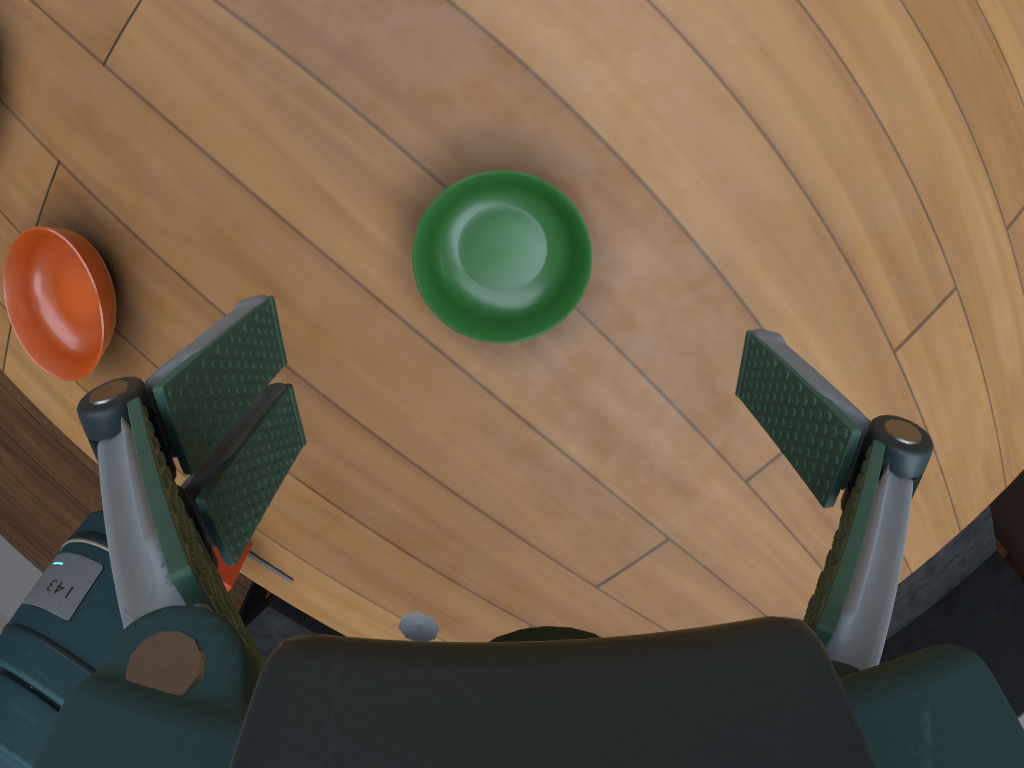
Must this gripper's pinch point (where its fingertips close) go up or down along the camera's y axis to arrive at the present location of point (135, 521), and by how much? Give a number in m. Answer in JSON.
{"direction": "down", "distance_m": 0.029}

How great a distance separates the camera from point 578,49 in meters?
0.268

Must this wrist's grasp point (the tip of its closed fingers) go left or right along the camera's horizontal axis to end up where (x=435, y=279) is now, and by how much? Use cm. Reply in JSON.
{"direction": "left", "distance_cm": 4.9}

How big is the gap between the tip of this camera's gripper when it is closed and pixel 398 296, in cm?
19.2

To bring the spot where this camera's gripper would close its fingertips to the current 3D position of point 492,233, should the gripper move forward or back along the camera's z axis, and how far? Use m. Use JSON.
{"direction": "forward", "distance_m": 0.141}

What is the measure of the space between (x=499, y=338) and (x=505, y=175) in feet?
0.328

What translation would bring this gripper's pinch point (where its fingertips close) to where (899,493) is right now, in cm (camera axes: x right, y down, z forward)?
(9.0, 3.2, -8.0)

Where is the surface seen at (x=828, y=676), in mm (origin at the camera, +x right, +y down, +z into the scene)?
(16, 15, 20)

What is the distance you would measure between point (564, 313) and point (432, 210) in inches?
3.94

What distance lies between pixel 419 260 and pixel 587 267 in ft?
0.327

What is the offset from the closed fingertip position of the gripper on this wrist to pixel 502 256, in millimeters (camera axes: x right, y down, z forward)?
(-8, -76, 148)

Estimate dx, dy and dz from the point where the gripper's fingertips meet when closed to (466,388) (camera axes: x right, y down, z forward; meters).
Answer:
(-0.035, 0.009, 0.200)

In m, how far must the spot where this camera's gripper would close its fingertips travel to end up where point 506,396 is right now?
0.204

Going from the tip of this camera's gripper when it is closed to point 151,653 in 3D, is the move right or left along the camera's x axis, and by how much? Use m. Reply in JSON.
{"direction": "left", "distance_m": 0.041}

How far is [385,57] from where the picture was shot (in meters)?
0.268

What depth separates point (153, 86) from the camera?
261 millimetres

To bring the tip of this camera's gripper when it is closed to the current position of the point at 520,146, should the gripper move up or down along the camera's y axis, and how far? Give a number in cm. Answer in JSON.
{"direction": "up", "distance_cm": 14.2}

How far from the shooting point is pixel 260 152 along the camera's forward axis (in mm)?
292

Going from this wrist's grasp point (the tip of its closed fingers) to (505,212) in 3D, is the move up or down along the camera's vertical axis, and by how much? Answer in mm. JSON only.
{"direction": "up", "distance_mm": 102}

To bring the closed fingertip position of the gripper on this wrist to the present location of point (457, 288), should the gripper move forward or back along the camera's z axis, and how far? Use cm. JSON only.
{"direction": "forward", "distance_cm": 15.3}
